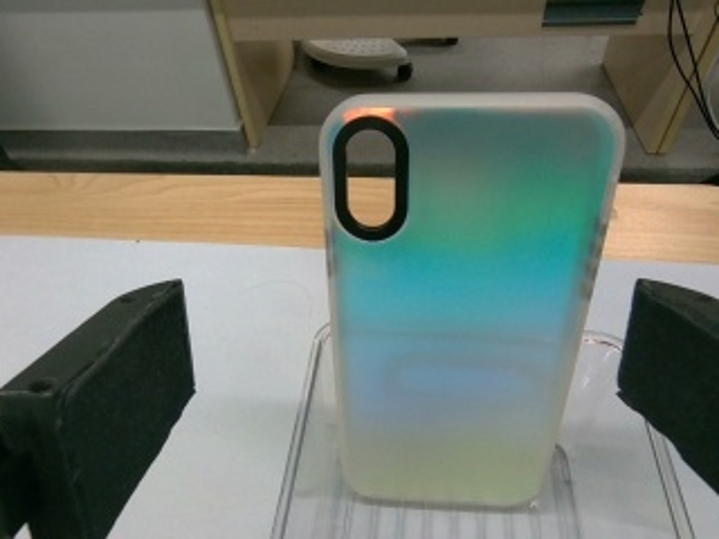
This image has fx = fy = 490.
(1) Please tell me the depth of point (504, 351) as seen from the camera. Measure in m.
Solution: About 0.147 m.
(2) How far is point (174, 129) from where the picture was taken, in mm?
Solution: Approximately 1459 mm.
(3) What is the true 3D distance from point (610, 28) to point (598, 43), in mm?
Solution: It comes to 858 mm.
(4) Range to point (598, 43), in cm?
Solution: I'd estimate 185.8 cm.
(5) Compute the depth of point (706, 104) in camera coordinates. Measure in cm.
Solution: 124.8 cm.
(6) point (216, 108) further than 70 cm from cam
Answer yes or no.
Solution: yes
